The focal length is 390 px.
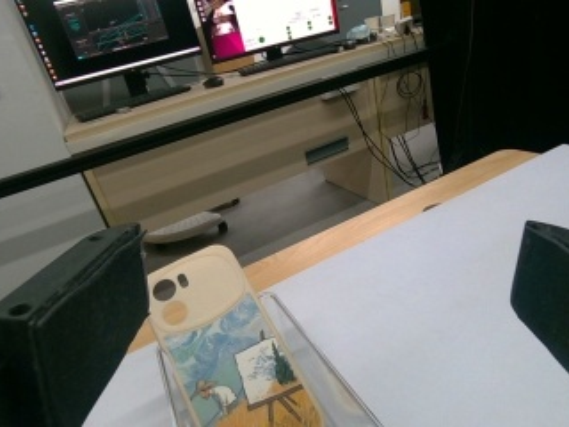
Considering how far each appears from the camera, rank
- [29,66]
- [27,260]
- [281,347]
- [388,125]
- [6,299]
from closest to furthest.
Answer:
[6,299], [281,347], [29,66], [27,260], [388,125]

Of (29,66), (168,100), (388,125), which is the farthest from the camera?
(388,125)

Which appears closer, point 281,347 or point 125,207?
point 281,347

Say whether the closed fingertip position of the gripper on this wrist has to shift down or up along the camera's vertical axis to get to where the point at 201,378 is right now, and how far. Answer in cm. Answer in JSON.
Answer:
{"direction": "down", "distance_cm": 10.9}

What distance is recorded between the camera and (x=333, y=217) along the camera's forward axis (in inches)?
75.23

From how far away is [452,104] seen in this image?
147.1 centimetres

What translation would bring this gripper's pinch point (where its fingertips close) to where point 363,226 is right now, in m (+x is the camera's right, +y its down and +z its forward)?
(0.106, 0.012, 0.453)

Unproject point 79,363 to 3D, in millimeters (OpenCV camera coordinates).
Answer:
(-35, 26, 66)

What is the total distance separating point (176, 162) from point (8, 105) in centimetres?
51.8

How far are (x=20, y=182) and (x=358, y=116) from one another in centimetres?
125.3

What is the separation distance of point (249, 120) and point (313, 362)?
1.24 m

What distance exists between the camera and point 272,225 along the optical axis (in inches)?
78.29

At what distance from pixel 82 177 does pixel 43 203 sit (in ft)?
0.47

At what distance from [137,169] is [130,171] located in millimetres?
24

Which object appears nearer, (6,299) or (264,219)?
(6,299)

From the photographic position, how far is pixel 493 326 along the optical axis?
0.33m

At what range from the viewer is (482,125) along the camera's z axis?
4.831 feet

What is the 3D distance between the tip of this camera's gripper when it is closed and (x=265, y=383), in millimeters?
199

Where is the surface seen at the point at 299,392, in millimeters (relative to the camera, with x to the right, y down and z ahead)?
(11, 128, 275)

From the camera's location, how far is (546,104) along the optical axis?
4.043ft

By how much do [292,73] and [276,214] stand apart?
0.84 meters

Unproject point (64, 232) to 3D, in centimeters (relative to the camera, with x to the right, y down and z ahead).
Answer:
(-73.0, 6.2, 128.1)

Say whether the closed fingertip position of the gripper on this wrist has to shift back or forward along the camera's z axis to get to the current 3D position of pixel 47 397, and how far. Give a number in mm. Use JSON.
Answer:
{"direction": "back", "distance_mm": 54}

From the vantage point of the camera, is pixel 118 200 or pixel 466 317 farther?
pixel 118 200

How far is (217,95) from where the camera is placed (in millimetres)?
1355

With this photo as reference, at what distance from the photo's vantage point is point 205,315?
0.969 ft

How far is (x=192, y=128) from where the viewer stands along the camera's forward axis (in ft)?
3.53
